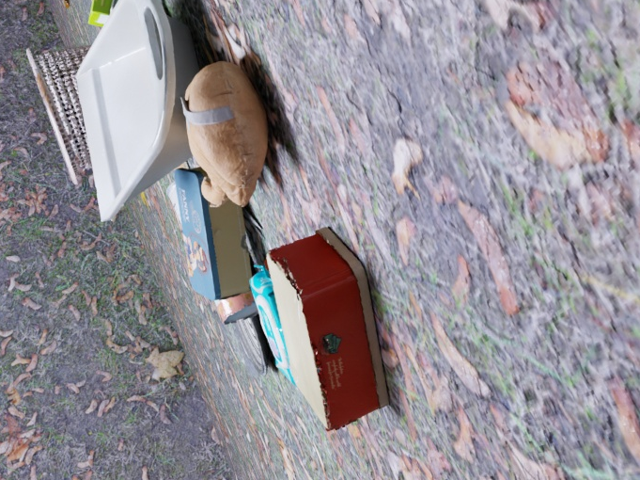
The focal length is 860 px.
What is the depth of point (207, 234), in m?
1.09
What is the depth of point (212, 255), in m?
1.19
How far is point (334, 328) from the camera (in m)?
0.74
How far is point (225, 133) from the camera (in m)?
0.86
